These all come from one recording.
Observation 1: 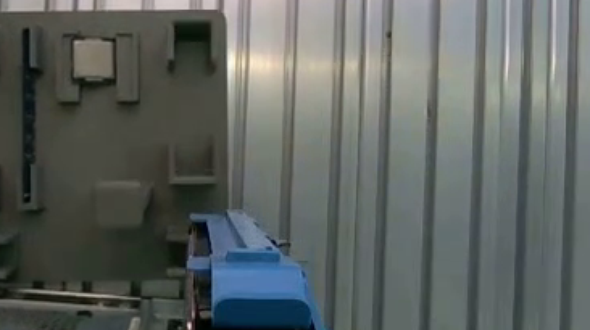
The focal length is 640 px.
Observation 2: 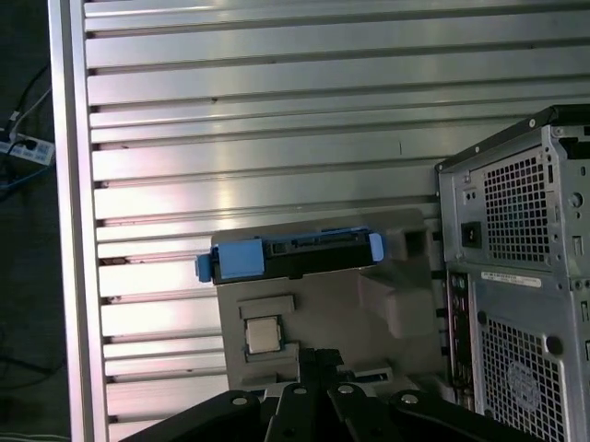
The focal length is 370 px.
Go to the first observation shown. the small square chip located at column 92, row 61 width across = 1.2 in
